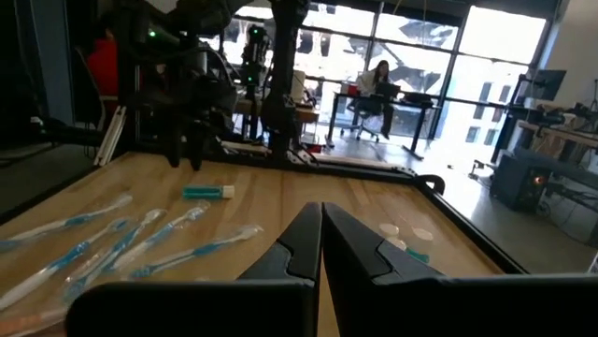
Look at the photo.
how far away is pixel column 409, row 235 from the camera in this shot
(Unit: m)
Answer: Roughly 0.54 metres.
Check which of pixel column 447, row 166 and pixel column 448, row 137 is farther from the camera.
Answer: Pixel column 448, row 137.
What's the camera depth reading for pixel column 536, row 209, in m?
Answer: Depth: 3.00 metres.
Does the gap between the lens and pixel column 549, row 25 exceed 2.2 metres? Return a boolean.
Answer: True
